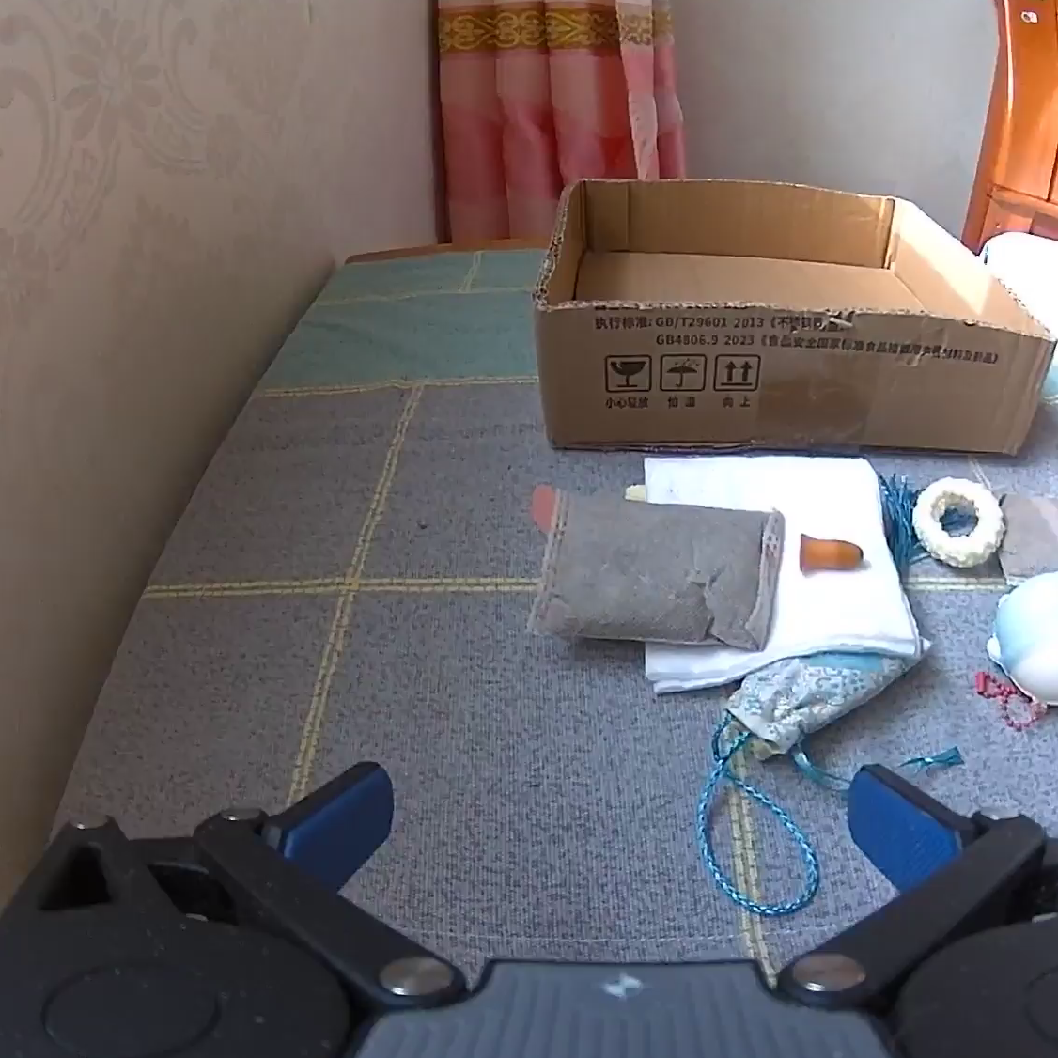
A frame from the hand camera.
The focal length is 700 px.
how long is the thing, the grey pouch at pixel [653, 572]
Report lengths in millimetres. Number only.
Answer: 82
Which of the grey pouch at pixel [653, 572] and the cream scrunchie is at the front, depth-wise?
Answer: grey pouch
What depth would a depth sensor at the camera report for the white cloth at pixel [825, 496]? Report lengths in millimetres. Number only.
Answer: 272
